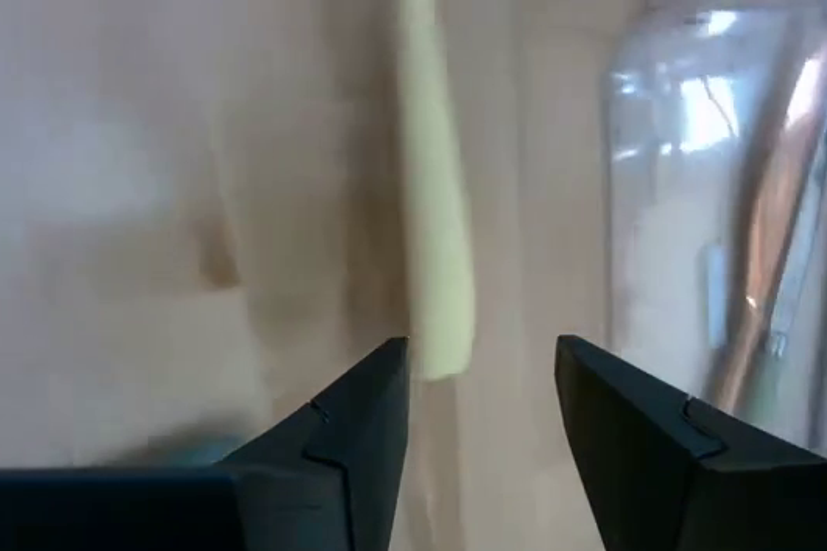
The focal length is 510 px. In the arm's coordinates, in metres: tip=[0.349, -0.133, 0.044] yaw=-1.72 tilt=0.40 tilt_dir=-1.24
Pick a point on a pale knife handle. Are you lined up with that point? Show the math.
Pale knife handle: at (436, 203)
Where the gripper would land: (422, 312)
Offset right in the picture: about 0.004 m
Offset up in the picture: about 0.033 m
Picture right, in the arm's axes = (cos(yaw), sin(yaw)) = (cos(-1.72), sin(-1.72)) = (-0.149, -0.989)
Picture up, in the arm's axes = (-sin(yaw), cos(yaw)) = (0.989, -0.149)
Move = offset right * picture right + offset up * picture up = 0.004 * (-0.149, -0.989) + 0.033 * (0.989, -0.149) = (0.032, -0.009) m
Goal = tip + move = (0.349, -0.133) + (0.032, -0.009) = (0.381, -0.142) m
Length of the move = sqrt(0.032^2 + (-0.009)^2) = 0.033 m
Lined up (within 0.02 m)? 0.033 >= 0.02, so no
